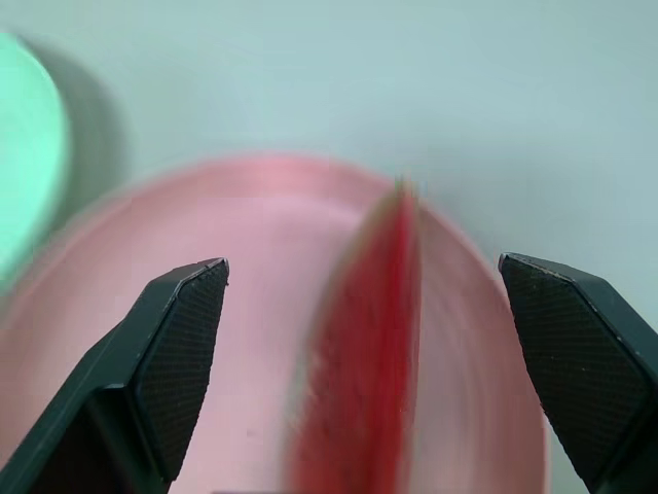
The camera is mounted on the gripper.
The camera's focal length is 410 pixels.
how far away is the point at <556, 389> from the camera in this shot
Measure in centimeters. It's 7.9 cm away.
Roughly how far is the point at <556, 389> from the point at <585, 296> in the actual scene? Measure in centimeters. Around 2.0 cm.
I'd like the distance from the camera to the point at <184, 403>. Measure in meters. It's roughly 0.075 m from the lens.
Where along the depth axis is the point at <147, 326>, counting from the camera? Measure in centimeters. That's 6.6 cm.
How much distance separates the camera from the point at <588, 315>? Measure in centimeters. About 6.9 cm.
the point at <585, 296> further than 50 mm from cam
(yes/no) Yes.
